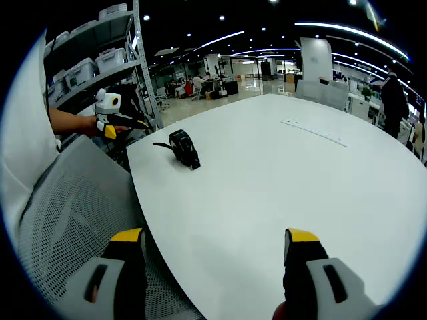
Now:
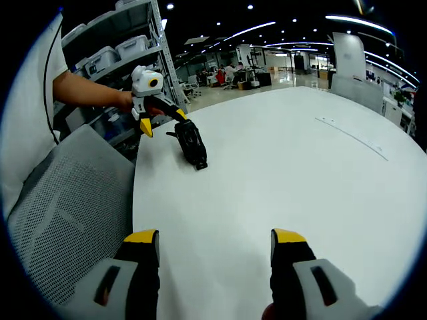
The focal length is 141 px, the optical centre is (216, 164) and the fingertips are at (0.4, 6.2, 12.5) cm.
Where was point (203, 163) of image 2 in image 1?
[197, 164]
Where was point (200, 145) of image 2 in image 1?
[193, 150]
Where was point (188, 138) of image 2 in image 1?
[184, 144]
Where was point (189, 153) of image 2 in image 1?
[184, 156]
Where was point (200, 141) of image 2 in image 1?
[193, 146]
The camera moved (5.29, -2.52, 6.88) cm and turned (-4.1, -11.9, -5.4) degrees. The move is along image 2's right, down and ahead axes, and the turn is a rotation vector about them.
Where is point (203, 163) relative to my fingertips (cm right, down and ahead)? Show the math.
Same point in image 1: (197, 164)
Lens distortion: small
Corrected for the turn = (197, 164) rotated by (4.1, 11.9, 5.4) degrees = (227, 153)
Disparity in x = 227 - 203 = 24 px
Pixels from centre = 227 - 216 = 11 px
Depth = (focal length * move right - pixels from centre * move ahead) / disparity = (141 * 5.29 - 11 * 6.88) / 24 = (745.89 - 75.68) / 24 = 670.21 / 24 = 27.9 cm
Right of the camera = (x - centre x) * depth / focal length = (203 - 216) * 27.9 / 141 = -2.6 cm
Down from the camera = (y - centre y) * depth / focal length = (163 - 164) * 27.9 / 141 = -0.2 cm
From the fingertips = (right, down, depth) - fingertips = (-2.6, -0.2, 27.9) - (0.4, 6.2, 12.5) = (-3.0, -6.4, 15.4) cm
Is that point where the fingertips would close? no
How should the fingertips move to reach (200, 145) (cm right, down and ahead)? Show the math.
Same point in image 1: (193, 150)
Lens distortion: small
Corrected for the turn = (193, 150) rotated by (4.1, 11.9, 5.4) degrees = (224, 139)
Disparity in x = 224 - 200 = 24 px
Pixels from centre = 224 - 216 = 8 px
Depth = (focal length * move right - pixels from centre * move ahead) / disparity = (141 * 5.29 - 8 * 6.88) / 24 = (745.89 - 55.04) / 24 = 690.85 / 24 = 28.8 cm
Right of the camera = (x - centre x) * depth / focal length = (200 - 216) * 28.8 / 141 = -3.3 cm
Down from the camera = (y - centre y) * depth / focal length = (145 - 164) * 28.8 / 141 = -3.9 cm
From the fingertips = (right, down, depth) - fingertips = (-3.3, -3.9, 28.8) - (0.4, 6.2, 12.5) = (-3.7, -10.1, 16.3) cm
Is that point where the fingertips would close? no
